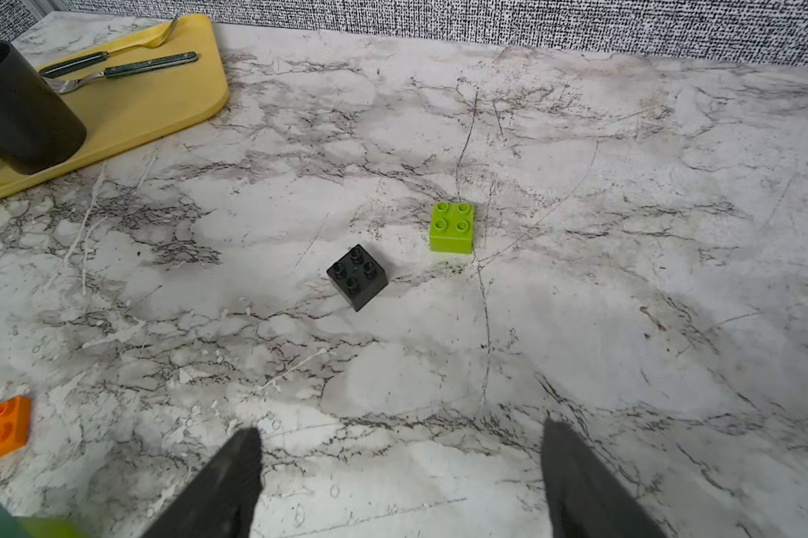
> Is the lime brick located at [453, 226] at a distance of less than 410 mm from the tips of the gripper fingers?
yes
> The distance from the gripper fingertips to the black brick located at [356, 276] is what in millimeters? A rough figure will do.
It's 204 mm.
